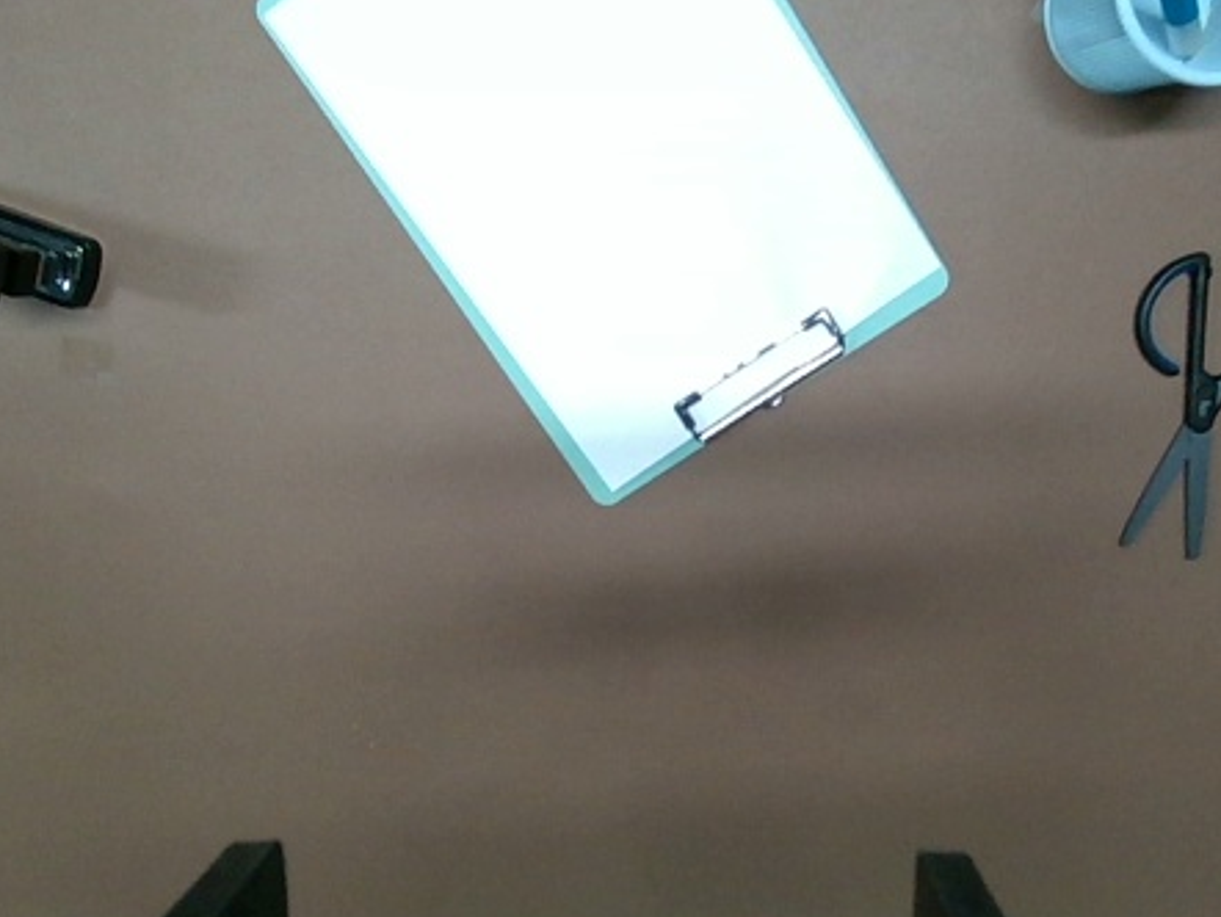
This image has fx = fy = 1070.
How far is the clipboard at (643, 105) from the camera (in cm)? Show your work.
Actual span ≈ 22.1 cm
Edge pixels: (424, 252), (789, 8)
Span in pixels = √((789 − 424)² + (252 − 8)²) = 439 px
Depth = focal length × actual span / span in pixels = 1070 × 22.1 / 439 = 53.9 cm
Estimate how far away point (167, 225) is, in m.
0.555
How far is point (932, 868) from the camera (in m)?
0.144
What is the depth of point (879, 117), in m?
0.536
